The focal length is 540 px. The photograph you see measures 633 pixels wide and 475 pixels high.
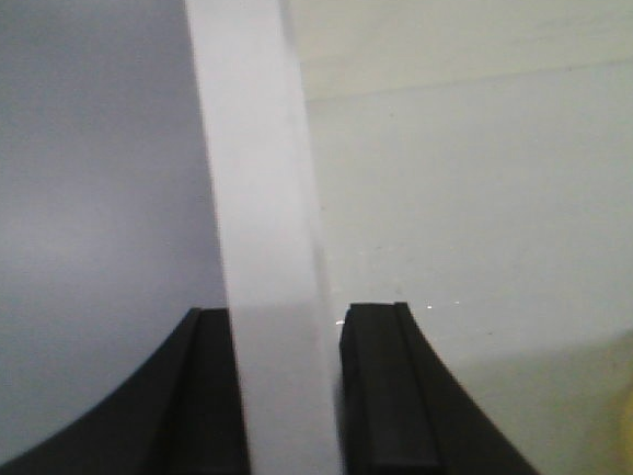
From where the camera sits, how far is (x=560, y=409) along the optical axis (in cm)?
31.1

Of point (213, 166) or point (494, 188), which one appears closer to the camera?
point (213, 166)

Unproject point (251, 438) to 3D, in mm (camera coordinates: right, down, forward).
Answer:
(-9, 29, 80)

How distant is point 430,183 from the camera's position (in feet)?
1.05

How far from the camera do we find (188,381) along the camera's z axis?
0.299 feet

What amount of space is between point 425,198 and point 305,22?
0.14 metres

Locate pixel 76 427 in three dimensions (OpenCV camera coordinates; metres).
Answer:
(-0.033, 0.026, 0.076)

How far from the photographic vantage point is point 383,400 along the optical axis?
0.08m

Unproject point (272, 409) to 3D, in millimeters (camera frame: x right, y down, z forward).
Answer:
(-6, 25, 80)

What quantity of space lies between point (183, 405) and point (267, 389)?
0.050 feet

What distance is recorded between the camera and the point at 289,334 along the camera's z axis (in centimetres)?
8.1

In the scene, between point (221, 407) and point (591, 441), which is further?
point (591, 441)

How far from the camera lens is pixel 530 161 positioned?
329 millimetres

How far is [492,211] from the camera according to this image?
32.3cm

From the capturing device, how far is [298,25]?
20.8cm

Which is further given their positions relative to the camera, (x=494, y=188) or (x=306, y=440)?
(x=494, y=188)

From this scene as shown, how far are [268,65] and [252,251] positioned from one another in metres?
0.03

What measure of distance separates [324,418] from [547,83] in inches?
12.27

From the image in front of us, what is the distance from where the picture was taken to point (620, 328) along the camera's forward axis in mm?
321

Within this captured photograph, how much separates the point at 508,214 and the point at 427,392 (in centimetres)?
25.8
